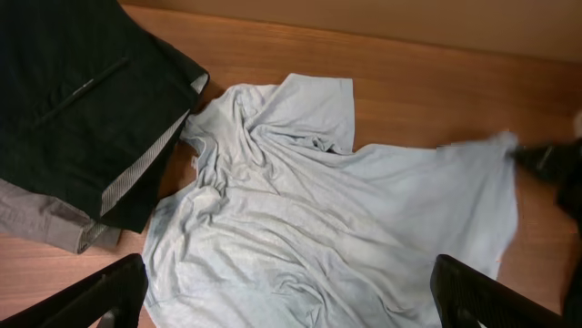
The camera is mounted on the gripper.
**At what distance from the camera does the spot at pixel (404, 138) appear in inches? Just the number.**
20.6

**Checking: how far is the spot at pixel (76, 70) from my camera right now in inches? Just the number.**
13.1

**How much distance separates the camera from the spot at pixel (40, 95) in inches? Just the number.**
12.4

**what depth is the spot at pixel (528, 180) at
Give it in inches. Just the number.**
21.4

**What distance separates the spot at pixel (407, 166) from the camera in inches? Just the number.**
20.1

